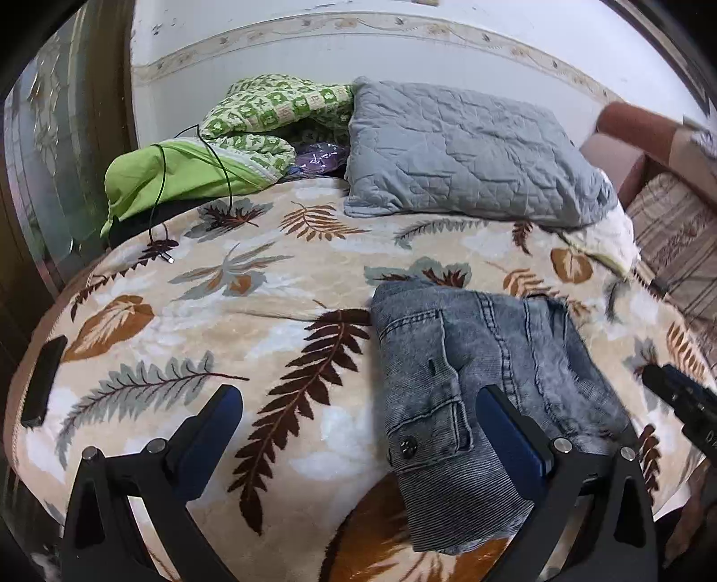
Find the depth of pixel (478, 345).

Pixel (478, 345) sits about 179 millimetres away.

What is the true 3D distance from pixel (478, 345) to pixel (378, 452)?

Around 103 millimetres.

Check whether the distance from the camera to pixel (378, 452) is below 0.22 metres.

Yes

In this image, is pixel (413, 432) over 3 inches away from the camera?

Yes

